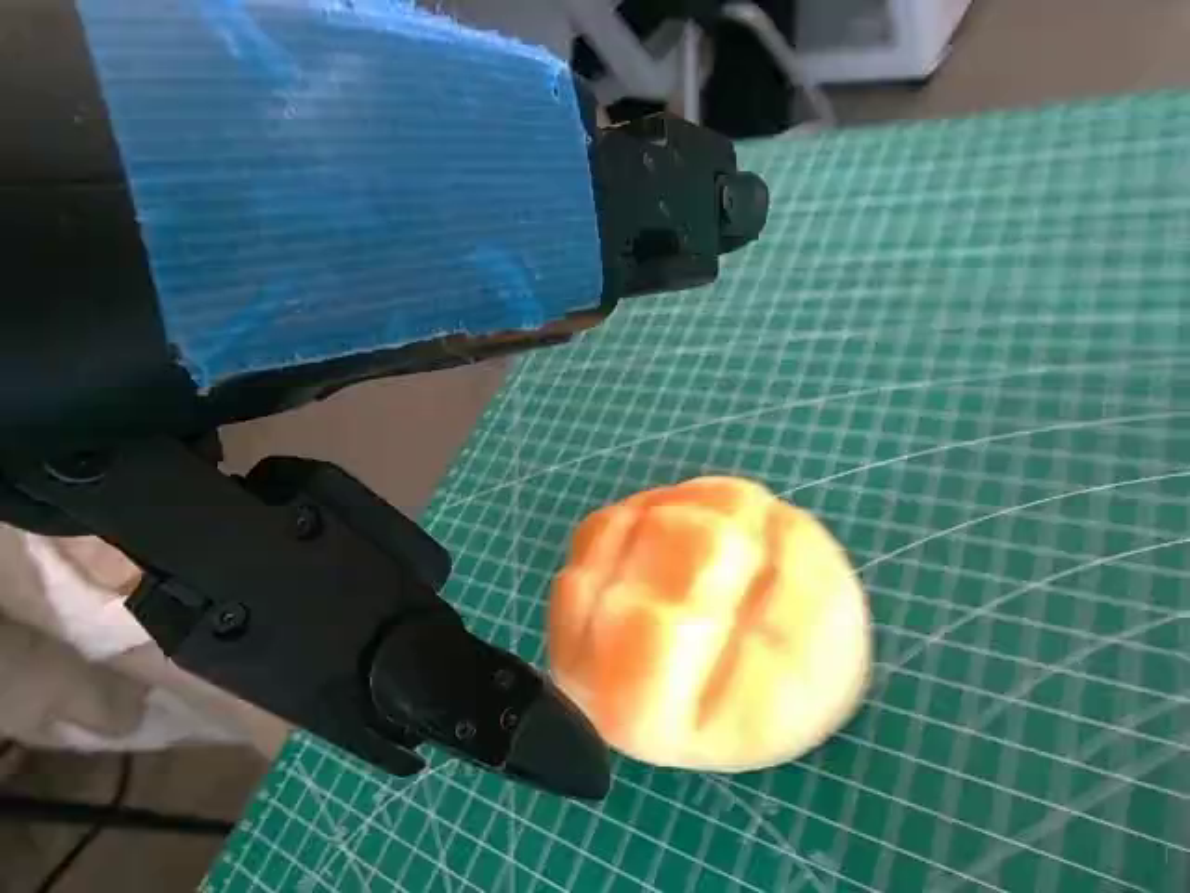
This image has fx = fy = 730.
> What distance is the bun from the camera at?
15.6 cm
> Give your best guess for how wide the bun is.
7.5 cm
